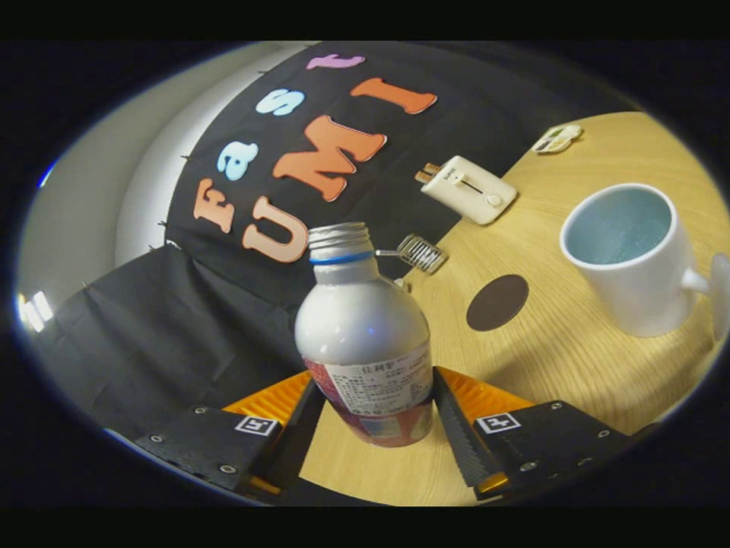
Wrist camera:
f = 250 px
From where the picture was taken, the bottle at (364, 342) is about 4 inches away.
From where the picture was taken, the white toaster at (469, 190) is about 18 inches away.
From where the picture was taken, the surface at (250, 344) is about 46 inches away.
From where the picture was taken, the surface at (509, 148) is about 26 inches away.
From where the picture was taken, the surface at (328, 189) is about 36 inches away.
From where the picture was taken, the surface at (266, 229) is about 43 inches away.
